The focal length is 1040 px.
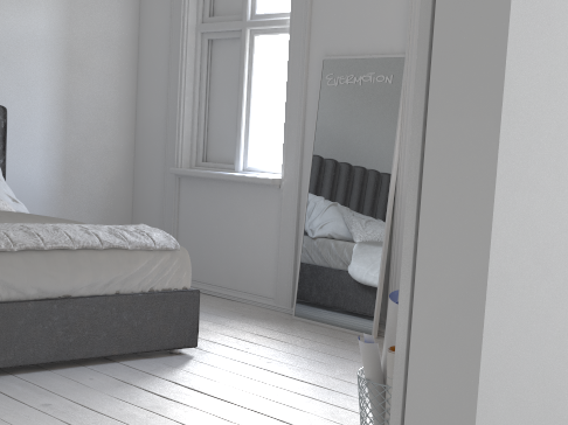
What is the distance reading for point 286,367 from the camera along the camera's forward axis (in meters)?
4.81

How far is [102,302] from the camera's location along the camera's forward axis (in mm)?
4611

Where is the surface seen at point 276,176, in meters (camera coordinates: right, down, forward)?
(-0.05, -0.22, 6.58)

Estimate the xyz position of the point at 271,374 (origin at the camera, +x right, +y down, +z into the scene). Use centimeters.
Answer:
(-6, 73, 466)

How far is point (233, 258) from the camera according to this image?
680 centimetres

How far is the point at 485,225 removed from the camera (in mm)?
2438

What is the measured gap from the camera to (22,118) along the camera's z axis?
7.05 m

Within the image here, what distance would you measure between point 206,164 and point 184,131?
277mm

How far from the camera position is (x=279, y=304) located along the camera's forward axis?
6424 millimetres

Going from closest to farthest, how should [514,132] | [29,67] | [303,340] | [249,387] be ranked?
[514,132], [249,387], [303,340], [29,67]

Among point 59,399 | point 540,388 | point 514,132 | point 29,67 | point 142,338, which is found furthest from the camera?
point 29,67

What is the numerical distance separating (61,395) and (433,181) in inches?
83.5

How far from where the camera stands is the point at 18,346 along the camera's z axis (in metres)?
4.35

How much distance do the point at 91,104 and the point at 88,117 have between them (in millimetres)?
95

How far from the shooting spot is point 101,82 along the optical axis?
743 centimetres

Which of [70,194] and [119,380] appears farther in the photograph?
[70,194]

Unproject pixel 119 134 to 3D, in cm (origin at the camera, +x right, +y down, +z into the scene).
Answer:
(-119, -56, 757)

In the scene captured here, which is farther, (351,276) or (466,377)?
(351,276)

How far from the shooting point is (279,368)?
477 cm

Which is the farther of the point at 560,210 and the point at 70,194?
the point at 70,194

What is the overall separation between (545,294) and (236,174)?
4174mm

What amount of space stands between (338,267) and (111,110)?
2.46 meters

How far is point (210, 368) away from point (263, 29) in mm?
2757
